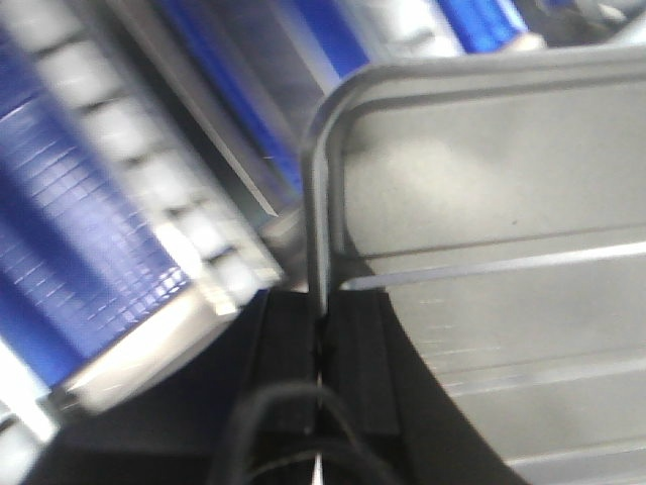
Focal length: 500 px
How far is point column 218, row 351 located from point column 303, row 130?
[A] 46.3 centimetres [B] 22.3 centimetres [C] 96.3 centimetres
[B] 22.3 centimetres
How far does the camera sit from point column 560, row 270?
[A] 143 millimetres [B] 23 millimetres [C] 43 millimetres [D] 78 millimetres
[A] 143 millimetres
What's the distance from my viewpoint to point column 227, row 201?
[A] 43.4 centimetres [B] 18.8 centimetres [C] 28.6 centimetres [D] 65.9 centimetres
[C] 28.6 centimetres
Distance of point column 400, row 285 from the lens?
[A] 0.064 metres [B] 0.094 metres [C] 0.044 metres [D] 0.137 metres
[D] 0.137 metres
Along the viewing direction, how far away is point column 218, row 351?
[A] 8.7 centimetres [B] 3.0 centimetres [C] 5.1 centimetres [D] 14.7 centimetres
[A] 8.7 centimetres
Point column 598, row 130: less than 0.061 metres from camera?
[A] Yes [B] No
[B] No
